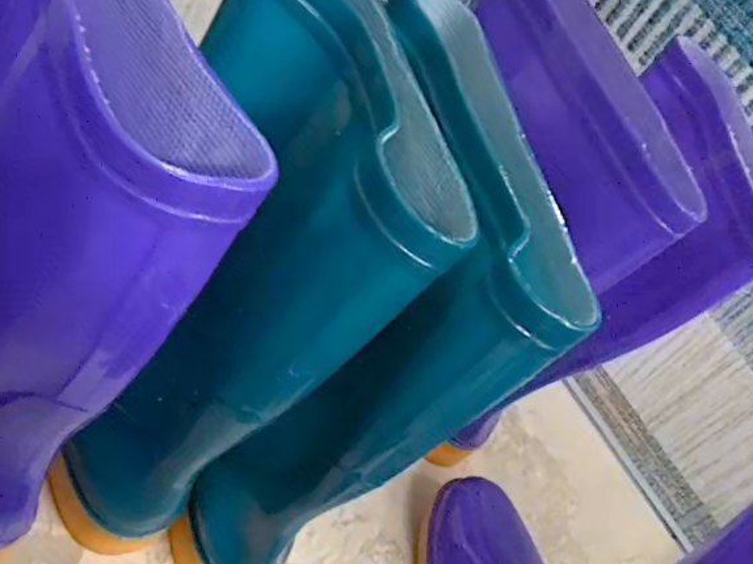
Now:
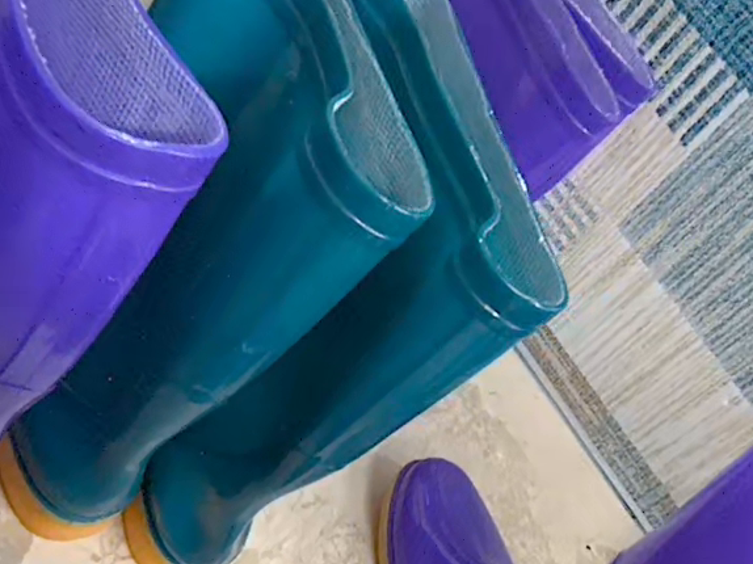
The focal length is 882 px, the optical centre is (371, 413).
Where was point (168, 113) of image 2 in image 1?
[221, 148]
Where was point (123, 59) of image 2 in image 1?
[178, 96]
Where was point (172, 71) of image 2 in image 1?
[225, 108]
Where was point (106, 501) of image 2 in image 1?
[155, 517]
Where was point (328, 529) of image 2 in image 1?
[368, 546]
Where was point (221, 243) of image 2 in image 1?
[267, 268]
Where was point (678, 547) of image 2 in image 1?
out of view
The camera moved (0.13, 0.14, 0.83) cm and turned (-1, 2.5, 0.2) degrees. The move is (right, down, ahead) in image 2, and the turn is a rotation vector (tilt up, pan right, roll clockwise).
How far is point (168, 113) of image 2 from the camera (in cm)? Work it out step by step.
In image 1: (221, 148)
Lens distortion: small, but non-square pixels can throw off triangulation
Depth by eye: about 23.0 cm
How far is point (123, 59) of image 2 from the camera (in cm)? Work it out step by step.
In image 1: (178, 96)
Lens distortion: small, but non-square pixels can throw off triangulation
Depth by eye: about 23.1 cm
